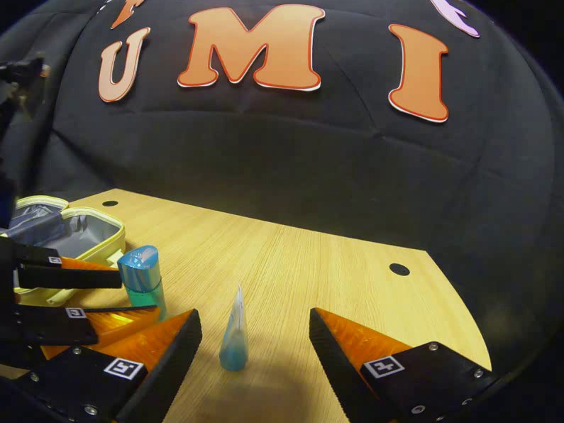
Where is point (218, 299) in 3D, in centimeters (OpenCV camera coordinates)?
(-9.0, 14.9, 30.6)

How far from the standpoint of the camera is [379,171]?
0.483m

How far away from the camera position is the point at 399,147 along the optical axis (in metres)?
0.446

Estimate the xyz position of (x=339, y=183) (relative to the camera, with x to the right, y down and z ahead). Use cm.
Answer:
(13.5, -7.3, 52.0)

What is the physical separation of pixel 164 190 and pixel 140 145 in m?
0.176

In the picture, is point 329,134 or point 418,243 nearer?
point 329,134

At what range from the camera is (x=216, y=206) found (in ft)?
2.036

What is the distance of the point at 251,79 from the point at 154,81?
0.285 m

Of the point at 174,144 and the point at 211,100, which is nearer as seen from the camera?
the point at 211,100

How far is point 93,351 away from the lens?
2.15 inches

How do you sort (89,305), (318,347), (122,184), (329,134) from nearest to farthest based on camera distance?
(318,347), (89,305), (329,134), (122,184)

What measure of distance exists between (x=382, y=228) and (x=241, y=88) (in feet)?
1.690

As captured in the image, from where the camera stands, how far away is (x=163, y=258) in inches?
14.71

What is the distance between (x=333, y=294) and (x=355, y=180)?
29.3 centimetres

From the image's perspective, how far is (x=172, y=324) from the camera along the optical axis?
11.2 cm

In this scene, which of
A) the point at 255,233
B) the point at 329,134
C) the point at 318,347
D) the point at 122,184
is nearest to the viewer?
the point at 318,347

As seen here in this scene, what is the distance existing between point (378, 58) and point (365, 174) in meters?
0.312

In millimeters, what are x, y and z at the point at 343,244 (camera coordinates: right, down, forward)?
(150, 90, 539)

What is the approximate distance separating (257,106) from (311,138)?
0.143m

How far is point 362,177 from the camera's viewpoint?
0.499 meters

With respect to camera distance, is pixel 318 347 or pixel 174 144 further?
pixel 174 144

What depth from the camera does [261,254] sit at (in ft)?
1.479

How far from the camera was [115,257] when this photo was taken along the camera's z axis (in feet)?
0.926
